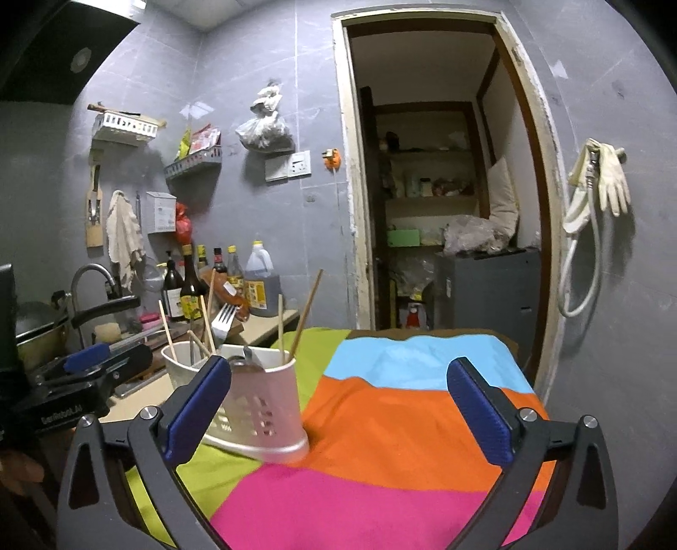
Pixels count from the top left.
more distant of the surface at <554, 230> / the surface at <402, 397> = the surface at <554, 230>
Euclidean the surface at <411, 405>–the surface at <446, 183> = 192.8 cm
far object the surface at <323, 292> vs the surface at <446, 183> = the surface at <446, 183>
